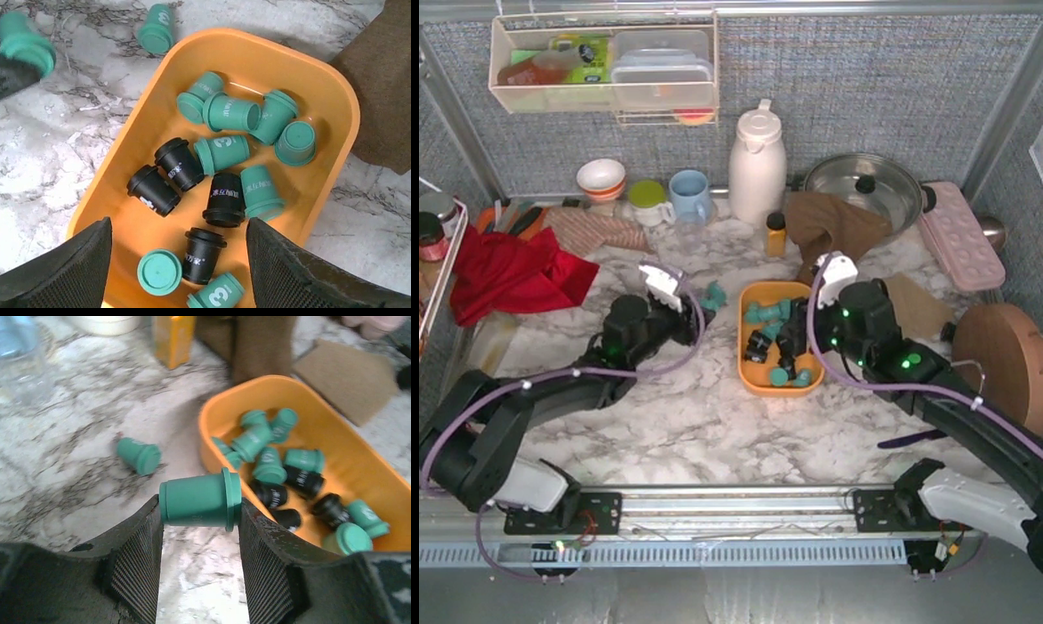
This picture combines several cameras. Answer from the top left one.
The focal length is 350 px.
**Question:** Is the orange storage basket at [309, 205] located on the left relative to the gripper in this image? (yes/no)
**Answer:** no

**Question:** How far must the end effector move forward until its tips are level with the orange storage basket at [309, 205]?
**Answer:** 78 mm

